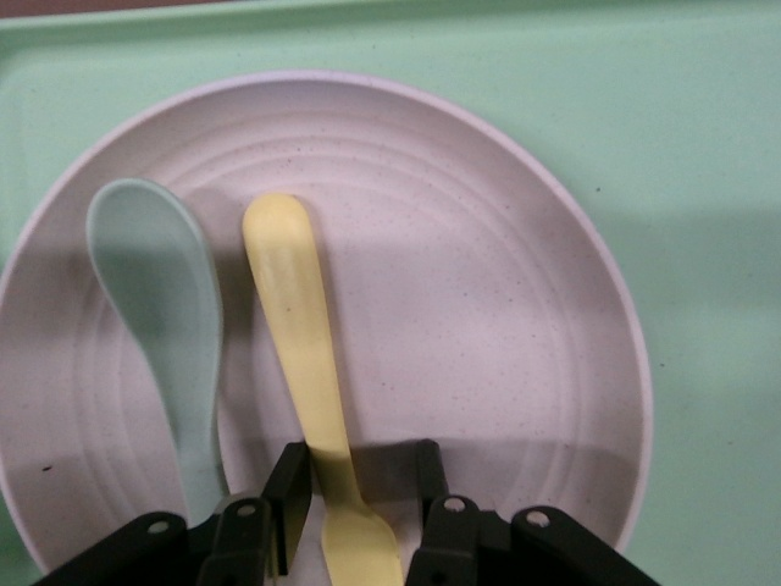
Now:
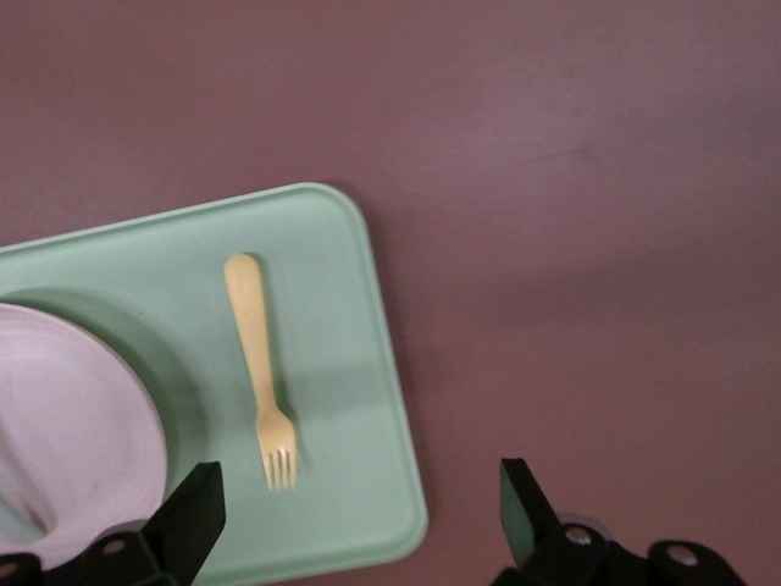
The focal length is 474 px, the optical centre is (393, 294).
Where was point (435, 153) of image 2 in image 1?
out of view
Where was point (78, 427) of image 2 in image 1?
[406, 398]
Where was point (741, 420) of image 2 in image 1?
out of view
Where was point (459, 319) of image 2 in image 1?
out of view
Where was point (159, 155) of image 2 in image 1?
out of view
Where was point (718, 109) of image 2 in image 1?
out of view
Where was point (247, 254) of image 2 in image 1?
out of view
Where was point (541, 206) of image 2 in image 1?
out of view
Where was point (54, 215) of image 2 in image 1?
out of view
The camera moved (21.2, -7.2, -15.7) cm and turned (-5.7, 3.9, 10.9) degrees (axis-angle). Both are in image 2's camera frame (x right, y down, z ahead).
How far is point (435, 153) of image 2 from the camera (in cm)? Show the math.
Match in image 1: out of view, so can't triangulate
Depth ≈ 28.3 cm
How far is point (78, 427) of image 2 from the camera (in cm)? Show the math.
Match in image 1: (406, 398)
Lens distortion: small
Corrected for the turn = (406, 398) rotated by (5.7, -3.9, -10.9) degrees = (389, 348)
Parallax in x = 389 - 78 = 311 px
Pixels from centre = 389 - 393 = -4 px
Depth = (focal length × move right - pixels from centre × move ahead) / parallax = (474 × 21.2 - (-4) × (-15.7)) / 311 = (10048.8 - 62.8) / 311 = 9986 / 311 = 32.1 cm
